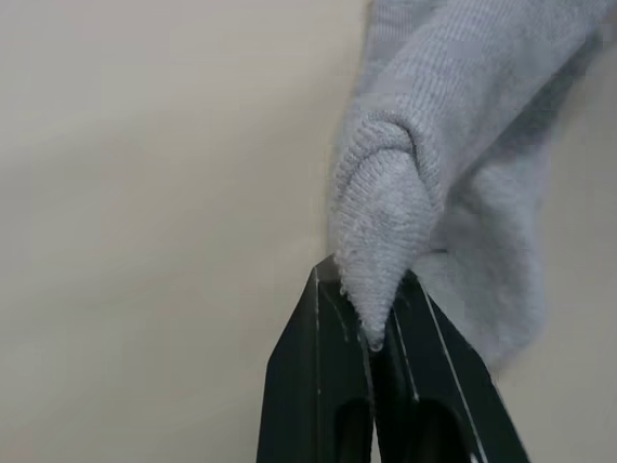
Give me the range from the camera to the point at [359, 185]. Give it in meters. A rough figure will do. Approximately 0.07 m.
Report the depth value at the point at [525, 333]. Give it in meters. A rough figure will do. Approximately 0.11 m.
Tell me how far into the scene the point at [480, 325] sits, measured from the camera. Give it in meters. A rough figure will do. Approximately 0.11 m.
